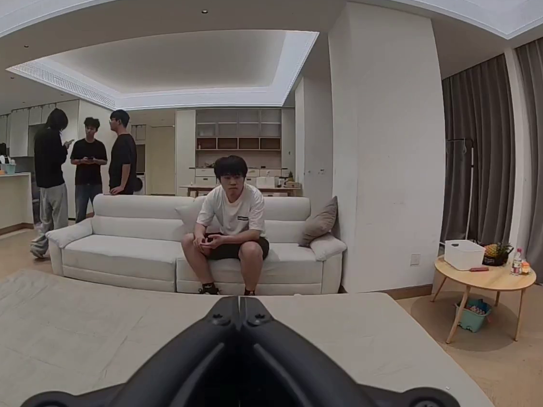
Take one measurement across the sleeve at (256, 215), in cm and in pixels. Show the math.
True span ≈ 28.0 cm
Endpoints: (256, 190), (256, 230)
Apparent span = 230 − 190 = 40 px
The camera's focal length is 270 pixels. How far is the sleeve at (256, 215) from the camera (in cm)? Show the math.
Distance from the camera = focal length × true span ÷ apparent span = 270 × 28.0 ÷ 40 = 189.0 cm
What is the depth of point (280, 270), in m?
2.023
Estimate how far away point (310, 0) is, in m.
1.778
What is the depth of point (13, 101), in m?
4.191
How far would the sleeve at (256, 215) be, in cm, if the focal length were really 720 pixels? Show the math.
Distance from the camera = focal length × true span ÷ apparent span = 720 × 28.0 ÷ 40 = 504.0 cm
